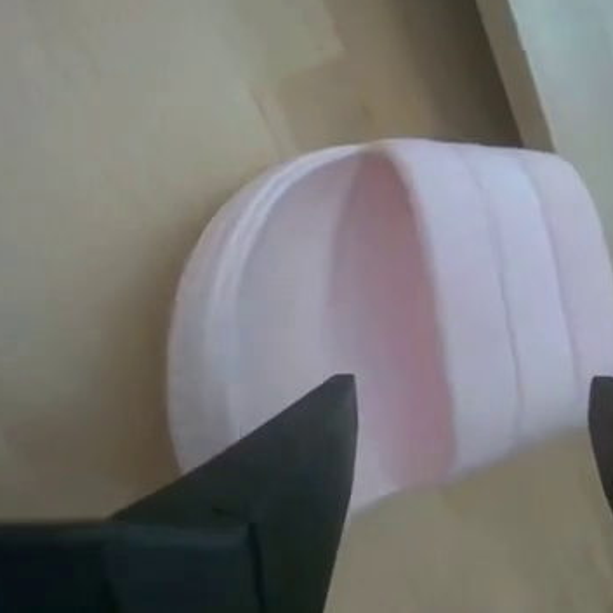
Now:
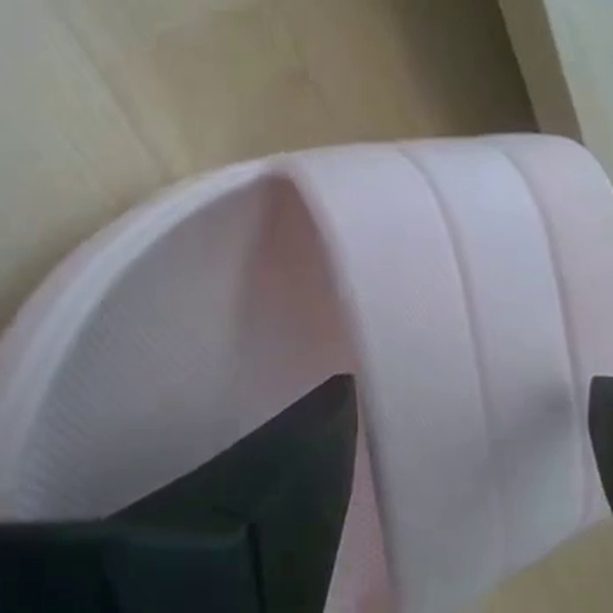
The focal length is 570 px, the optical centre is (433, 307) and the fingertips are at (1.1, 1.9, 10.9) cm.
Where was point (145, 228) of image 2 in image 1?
[283, 176]
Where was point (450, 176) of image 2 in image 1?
[487, 172]
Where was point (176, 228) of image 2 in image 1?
[302, 179]
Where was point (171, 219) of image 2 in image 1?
[300, 172]
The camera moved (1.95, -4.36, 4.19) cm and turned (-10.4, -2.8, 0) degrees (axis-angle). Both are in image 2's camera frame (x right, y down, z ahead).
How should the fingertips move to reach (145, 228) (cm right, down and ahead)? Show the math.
Match in image 1: (283, 176)
Lens distortion: small
Corrected for the turn = (283, 176) rotated by (10.4, 2.8, 0) degrees = (304, 63)
Disparity in y = 63 - 228 = -165 px
Pixels from centre = 63 - 307 = -244 px
Depth = (focal length * move down - pixels from centre * move ahead) / disparity = (570 * (-4.36) - (-244) * 4.19) / (-165) = (-2485.2 - (-1022.36)) / (-165) = -1462.84 / (-165) = 8.9 cm
Right of the camera = (x - centre x) * depth / focal length = (145 - 433) * 8.9 / 570 = -4.5 cm
Down from the camera = (y - centre y) * depth / focal length = (228 - 307) * 8.9 / 570 = -1.2 cm
From the fingertips = (right, down, depth) - fingertips = (-4.5, -1.2, 8.9) - (1.1, 1.9, 10.9) = (-5.6, -3.1, -2.0) cm
Would closing now pinch that exact spot? no
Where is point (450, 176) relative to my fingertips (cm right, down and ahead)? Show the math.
Match in image 1: (487, 172)
Lens distortion: small
Corrected for the turn = (487, 172) rotated by (10.4, 2.8, 0) degrees = (520, 55)
Disparity in y = 55 - 176 = -121 px
Pixels from centre = 55 - 307 = -252 px
Depth = (focal length * move down - pixels from centre * move ahead) / disparity = (570 * (-4.36) - (-252) * 4.19) / (-121) = (-2485.2 - (-1055.88)) / (-121) = -1429.32 / (-121) = 11.8 cm
Right of the camera = (x - centre x) * depth / focal length = (450 - 433) * 11.8 / 570 = 0.4 cm
Down from the camera = (y - centre y) * depth / focal length = (176 - 307) * 11.8 / 570 = -2.7 cm
From the fingertips = (right, down, depth) - fingertips = (0.4, -2.7, 11.8) - (1.1, 1.9, 10.9) = (-0.7, -4.6, 0.9) cm
Would closing now pinch that exact spot? no
